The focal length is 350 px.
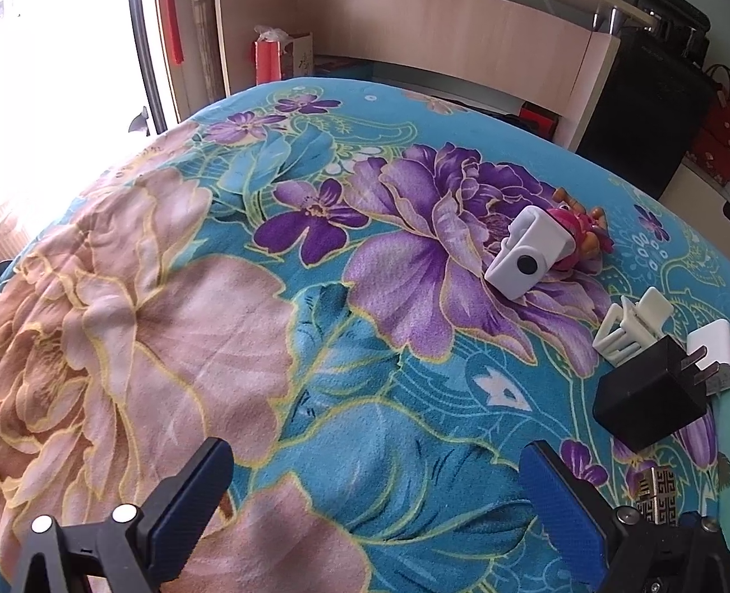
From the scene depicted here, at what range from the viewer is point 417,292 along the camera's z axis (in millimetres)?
177

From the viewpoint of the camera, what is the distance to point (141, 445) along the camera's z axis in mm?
117

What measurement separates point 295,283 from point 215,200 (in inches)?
3.54

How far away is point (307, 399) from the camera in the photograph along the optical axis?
13.5 centimetres

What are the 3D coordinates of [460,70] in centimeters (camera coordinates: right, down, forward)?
(36.4, -92.0, 112.8)

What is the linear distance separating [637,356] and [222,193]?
10.22 inches

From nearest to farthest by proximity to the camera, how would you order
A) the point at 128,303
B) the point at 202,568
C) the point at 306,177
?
the point at 202,568, the point at 128,303, the point at 306,177

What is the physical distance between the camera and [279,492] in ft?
0.37

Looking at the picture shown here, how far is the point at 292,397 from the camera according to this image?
135 mm

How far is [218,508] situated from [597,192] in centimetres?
36.9

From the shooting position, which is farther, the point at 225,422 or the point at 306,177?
the point at 306,177

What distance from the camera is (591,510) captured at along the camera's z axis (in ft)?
0.19

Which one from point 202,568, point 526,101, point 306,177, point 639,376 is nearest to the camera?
point 202,568

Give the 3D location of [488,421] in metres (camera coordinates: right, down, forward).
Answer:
(0.053, 0.053, 0.134)

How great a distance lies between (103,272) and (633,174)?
1390 millimetres

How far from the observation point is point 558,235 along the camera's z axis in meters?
0.14

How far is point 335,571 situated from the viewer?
0.09 m

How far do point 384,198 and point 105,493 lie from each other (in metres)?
0.23

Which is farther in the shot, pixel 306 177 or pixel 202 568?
pixel 306 177

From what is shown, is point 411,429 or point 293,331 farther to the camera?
point 293,331

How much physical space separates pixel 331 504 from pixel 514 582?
0.268 feet

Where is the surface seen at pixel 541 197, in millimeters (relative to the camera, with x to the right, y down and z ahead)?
(142, -85, 248)

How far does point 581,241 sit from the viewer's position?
0.18 m
